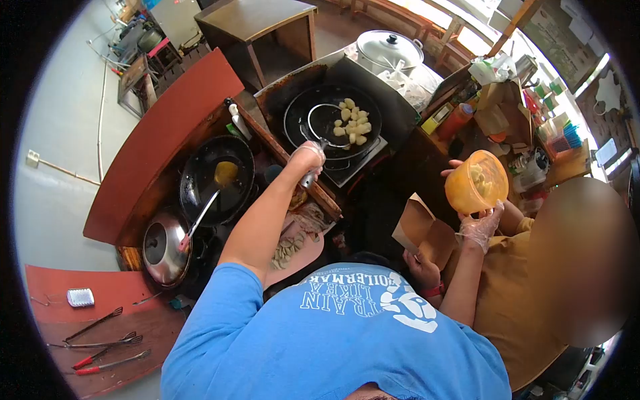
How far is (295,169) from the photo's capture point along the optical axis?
442 mm

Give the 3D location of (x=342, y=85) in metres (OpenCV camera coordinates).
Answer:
(0.081, -0.447, 0.715)

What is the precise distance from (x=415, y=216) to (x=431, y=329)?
27.6cm

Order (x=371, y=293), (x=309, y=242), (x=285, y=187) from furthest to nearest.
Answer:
1. (x=309, y=242)
2. (x=285, y=187)
3. (x=371, y=293)

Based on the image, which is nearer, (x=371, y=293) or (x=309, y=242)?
(x=371, y=293)

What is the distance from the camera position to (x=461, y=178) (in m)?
0.42

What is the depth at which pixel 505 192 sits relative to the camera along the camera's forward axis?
1.225 feet

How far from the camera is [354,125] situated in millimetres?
732

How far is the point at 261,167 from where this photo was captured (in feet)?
2.38

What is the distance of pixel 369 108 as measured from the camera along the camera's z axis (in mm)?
709

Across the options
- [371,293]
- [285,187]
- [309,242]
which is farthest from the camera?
[309,242]

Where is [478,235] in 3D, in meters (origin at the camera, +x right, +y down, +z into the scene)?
(0.347, 0.075, 0.351)

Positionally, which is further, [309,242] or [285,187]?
[309,242]

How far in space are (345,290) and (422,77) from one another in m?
1.17

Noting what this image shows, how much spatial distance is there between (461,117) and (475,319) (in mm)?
661

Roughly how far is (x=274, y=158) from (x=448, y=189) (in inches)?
23.77

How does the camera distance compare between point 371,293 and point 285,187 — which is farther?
point 285,187

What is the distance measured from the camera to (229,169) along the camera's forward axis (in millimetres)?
681

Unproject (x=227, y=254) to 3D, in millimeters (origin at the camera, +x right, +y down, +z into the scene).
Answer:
(-171, 99, 343)

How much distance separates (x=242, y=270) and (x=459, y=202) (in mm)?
519

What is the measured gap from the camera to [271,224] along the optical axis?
15.79 inches

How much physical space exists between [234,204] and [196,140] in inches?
11.18

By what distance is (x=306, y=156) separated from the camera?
45.6cm
